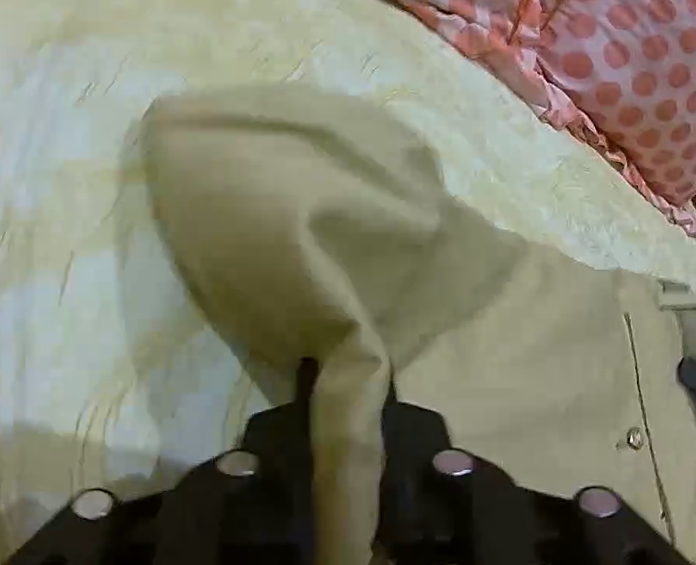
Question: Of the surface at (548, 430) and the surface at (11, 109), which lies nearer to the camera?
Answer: the surface at (11, 109)

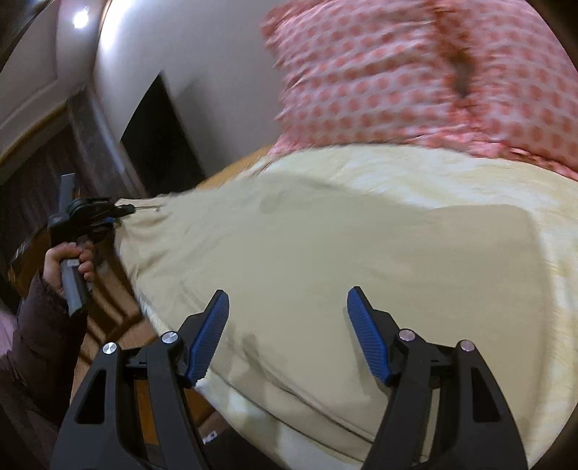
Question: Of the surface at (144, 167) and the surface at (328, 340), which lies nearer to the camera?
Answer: the surface at (328, 340)

